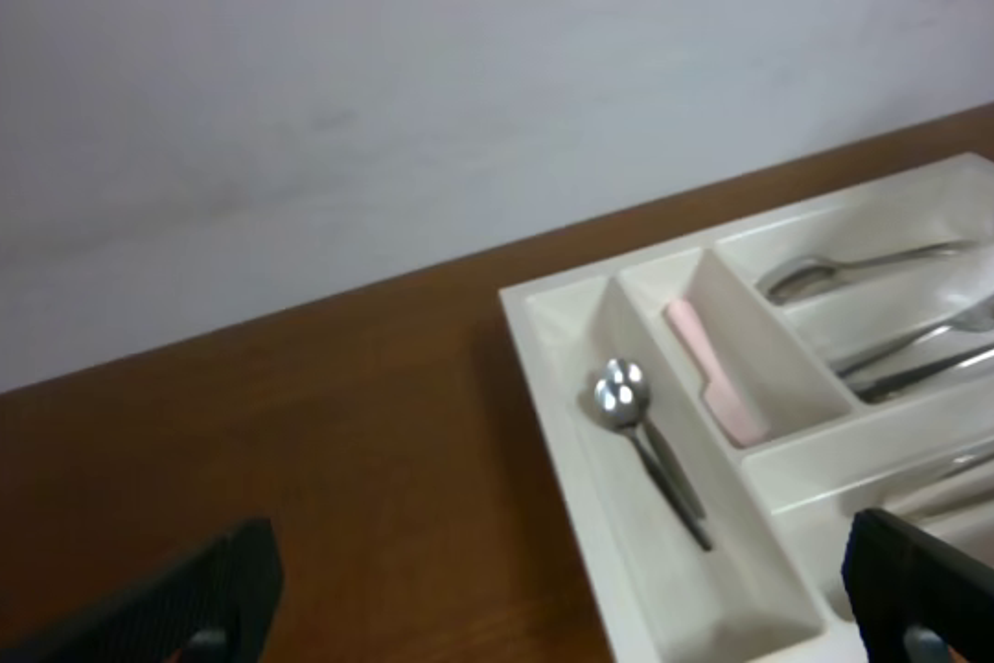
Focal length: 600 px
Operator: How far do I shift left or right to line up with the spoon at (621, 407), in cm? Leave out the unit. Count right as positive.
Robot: 3.7
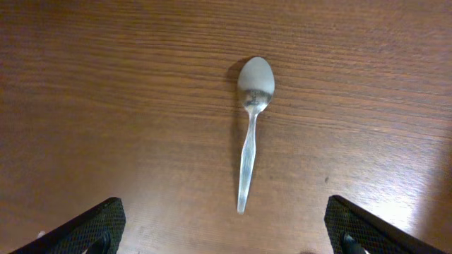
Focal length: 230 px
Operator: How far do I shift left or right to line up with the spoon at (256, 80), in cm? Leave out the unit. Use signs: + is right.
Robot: 2.3
